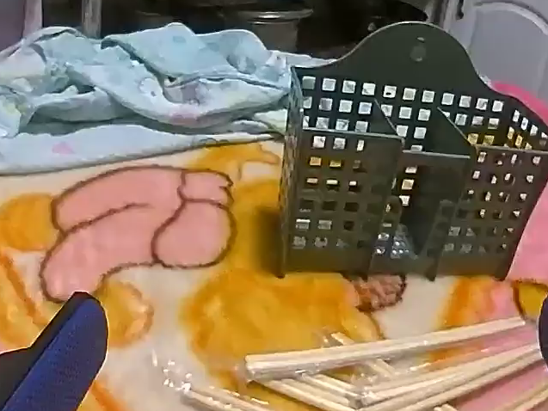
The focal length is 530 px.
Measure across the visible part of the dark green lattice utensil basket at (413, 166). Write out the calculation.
Actual size ≈ 17.4 cm
Opposite edges: (416, 273), (423, 23)
Size in pixels = √((423 - 416)² + (273 - 23)²) = 250 px
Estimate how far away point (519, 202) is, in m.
0.345
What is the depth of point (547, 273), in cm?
38.0
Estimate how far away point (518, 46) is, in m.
1.472
